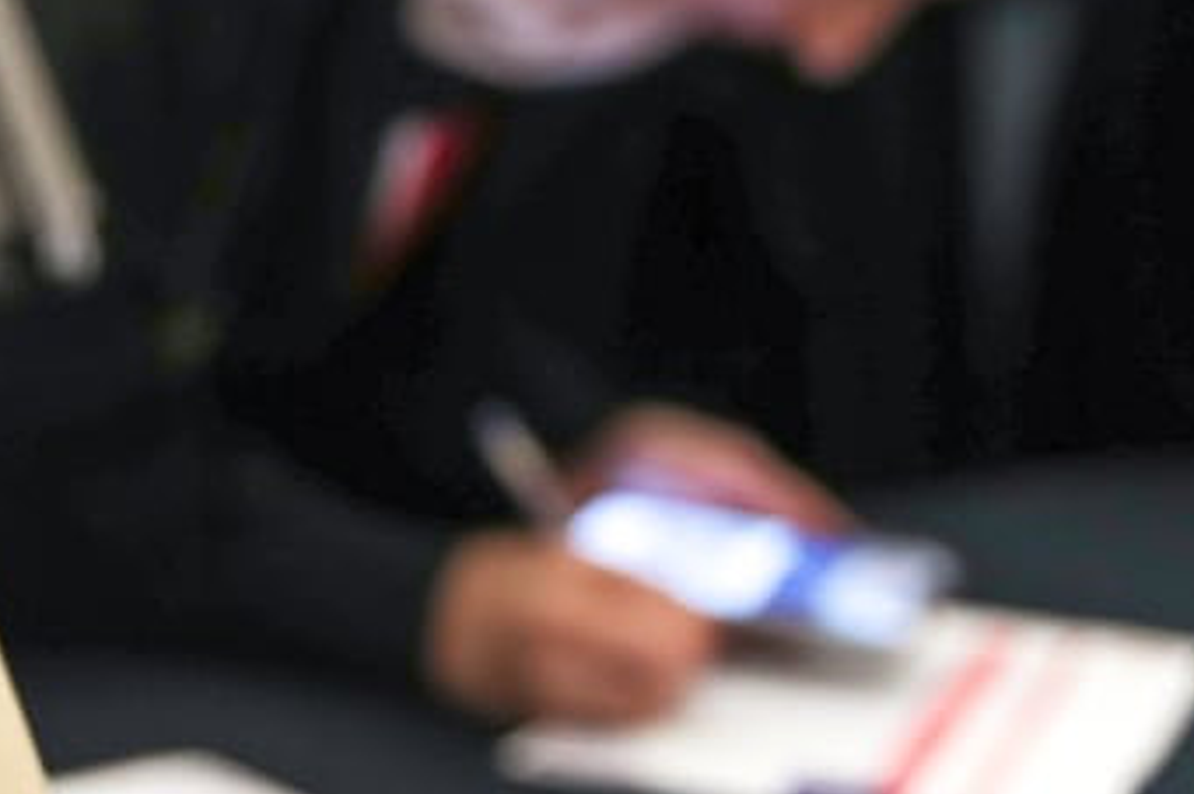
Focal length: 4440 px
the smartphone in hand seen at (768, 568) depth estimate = 5.3 feet
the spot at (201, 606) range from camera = 5.4 feet
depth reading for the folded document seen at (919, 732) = 5.0 feet
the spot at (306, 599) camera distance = 5.4 feet
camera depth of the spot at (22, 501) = 5.3 feet
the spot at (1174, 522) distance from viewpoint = 5.8 feet
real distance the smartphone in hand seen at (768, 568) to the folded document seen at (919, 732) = 0.4 feet
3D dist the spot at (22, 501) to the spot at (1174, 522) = 1.6 feet
